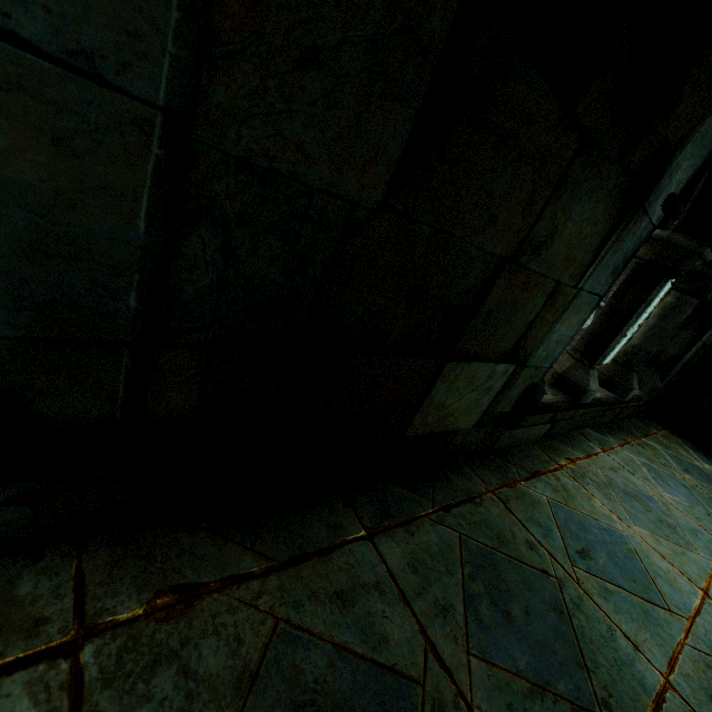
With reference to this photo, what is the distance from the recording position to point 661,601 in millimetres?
1683

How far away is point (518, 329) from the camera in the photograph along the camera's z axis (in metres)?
1.55

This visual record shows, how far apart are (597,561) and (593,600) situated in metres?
0.29

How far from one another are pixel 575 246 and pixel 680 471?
3256 mm

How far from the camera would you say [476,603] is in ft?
4.21

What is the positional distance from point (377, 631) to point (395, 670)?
100 millimetres

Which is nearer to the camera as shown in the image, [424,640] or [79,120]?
[79,120]

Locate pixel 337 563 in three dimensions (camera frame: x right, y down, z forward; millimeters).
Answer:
(-62, 701, 1202)

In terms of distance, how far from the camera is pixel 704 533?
8.02 feet

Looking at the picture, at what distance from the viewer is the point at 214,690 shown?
32.3 inches

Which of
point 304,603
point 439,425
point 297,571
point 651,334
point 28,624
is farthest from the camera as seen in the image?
point 651,334

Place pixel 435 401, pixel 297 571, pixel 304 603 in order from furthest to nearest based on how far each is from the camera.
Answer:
1. pixel 435 401
2. pixel 297 571
3. pixel 304 603

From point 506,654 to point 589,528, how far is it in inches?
43.7

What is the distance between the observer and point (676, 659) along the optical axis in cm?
143

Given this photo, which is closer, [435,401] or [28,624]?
[28,624]

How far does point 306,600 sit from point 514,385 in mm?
1384

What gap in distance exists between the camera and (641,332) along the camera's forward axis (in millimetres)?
3137

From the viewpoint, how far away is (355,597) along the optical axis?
1.13 meters

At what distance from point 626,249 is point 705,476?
330cm

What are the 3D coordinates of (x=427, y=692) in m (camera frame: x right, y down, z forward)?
(0.20, 0.93, 0.98)

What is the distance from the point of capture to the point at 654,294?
2.35 meters

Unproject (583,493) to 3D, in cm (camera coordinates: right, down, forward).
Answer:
(144, 87, 226)
